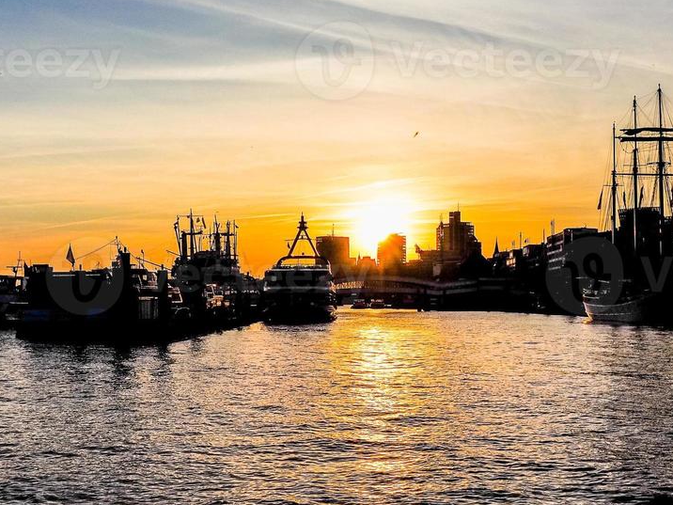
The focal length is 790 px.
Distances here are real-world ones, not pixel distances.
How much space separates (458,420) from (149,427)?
1355 centimetres

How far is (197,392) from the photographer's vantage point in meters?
45.4

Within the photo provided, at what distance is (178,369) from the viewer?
2360 inches

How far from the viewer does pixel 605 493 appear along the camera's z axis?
21607mm

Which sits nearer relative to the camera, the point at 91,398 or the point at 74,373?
the point at 91,398

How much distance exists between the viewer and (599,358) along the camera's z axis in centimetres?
6682

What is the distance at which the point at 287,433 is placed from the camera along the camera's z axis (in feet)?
104

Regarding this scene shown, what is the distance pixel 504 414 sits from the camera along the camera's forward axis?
36.7 meters

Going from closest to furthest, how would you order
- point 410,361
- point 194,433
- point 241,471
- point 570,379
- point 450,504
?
point 450,504 → point 241,471 → point 194,433 → point 570,379 → point 410,361

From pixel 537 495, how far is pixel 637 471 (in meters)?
4.99

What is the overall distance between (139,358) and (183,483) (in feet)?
160

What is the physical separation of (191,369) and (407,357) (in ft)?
69.9

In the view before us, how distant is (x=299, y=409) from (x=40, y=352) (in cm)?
4508

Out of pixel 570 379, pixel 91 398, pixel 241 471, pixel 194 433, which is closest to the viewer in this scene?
pixel 241 471

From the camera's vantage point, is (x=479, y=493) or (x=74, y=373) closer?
(x=479, y=493)

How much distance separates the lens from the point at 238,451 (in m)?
27.6

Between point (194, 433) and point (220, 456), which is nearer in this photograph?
point (220, 456)

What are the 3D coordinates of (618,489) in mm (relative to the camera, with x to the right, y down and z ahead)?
(7963, 6688, 22068)

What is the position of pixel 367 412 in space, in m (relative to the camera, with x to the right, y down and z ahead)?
(1.46, 7.70, 37.69)

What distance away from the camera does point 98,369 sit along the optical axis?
5988 centimetres

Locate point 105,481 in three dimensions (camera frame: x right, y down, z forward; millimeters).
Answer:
(-6898, 6853, 23128)

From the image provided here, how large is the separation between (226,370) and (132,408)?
18608 millimetres

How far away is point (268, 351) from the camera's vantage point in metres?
78.1
